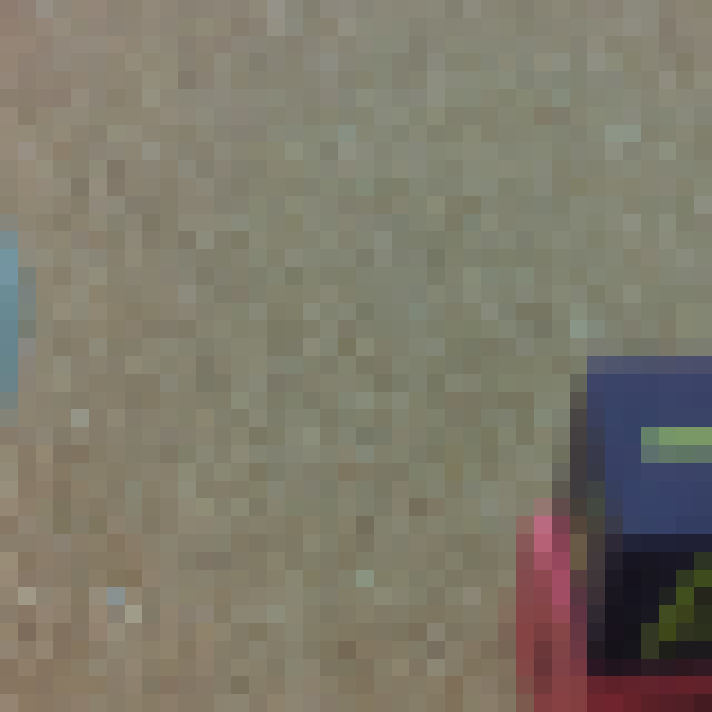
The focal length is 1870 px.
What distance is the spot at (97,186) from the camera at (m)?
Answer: 0.408 m
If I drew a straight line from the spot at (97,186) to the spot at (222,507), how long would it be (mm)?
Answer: 95 mm
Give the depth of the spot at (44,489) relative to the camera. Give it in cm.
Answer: 34.8 cm
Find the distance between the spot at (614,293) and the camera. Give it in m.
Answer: 0.391 m
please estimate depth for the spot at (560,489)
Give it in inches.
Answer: 11.6 in
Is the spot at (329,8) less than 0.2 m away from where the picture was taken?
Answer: no
